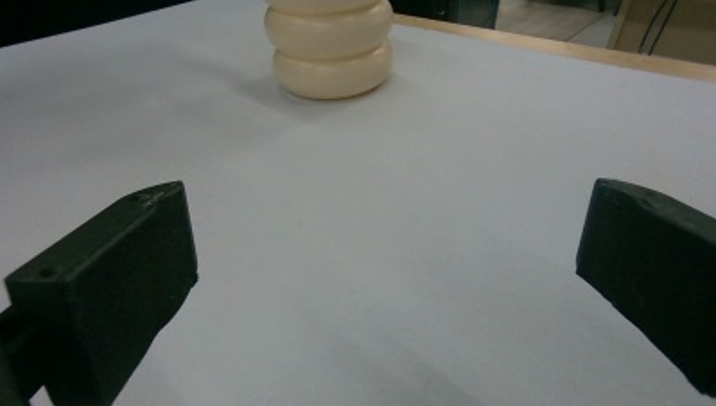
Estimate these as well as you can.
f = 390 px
- Distance of pixel (139, 173) from the lens? A rough figure will do. Use a full sentence.
- Pixel (139, 173) sits 25 cm from the camera.
- What's the camera depth reading for pixel (517, 254)? A rough figure will do. Use a full sentence.
- The picture puts pixel (517, 254) at a depth of 18 cm.
- Say the depth of pixel (596, 70). A rough figure will do. Use a full sentence.
- From where the picture was taken, pixel (596, 70) is about 33 cm away.
- Camera-to-pixel (13, 209) range? A rough figure will do. Use a full sentence.
- Pixel (13, 209) appears at a camera distance of 23 cm.
- How far is pixel (9, 207) from me, looking through this camera? A rough figure will do. Use a full sentence.
- Pixel (9, 207) lies at roughly 23 cm from the camera.
- Work out how far pixel (158, 369) is from the camera's viewpoint. A rough figure will do. Use a full sentence.
- The estimated depth of pixel (158, 369) from the camera is 15 cm.
- Work out how far pixel (488, 132) is from the camera's viewpoint. A rough figure will do. Use a full sentence.
- The estimated depth of pixel (488, 132) from the camera is 26 cm.
